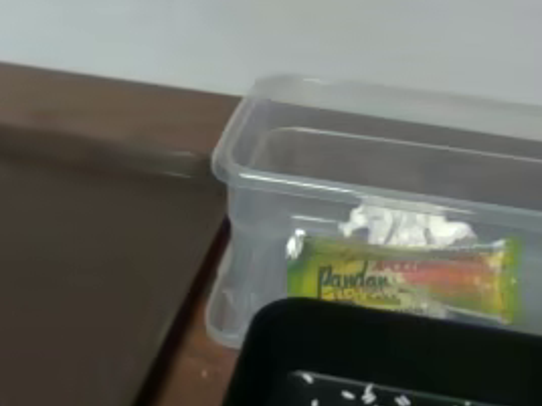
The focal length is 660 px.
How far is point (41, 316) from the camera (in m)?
0.341
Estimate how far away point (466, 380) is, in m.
0.309
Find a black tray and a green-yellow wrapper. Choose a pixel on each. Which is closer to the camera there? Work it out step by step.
Black tray: pixel (470, 366), depth ≈ 30.6 cm
Green-yellow wrapper: pixel (447, 281), depth ≈ 36.0 cm
Compare the depths: 30.6 < 36.0
Answer: black tray
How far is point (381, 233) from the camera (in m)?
0.353
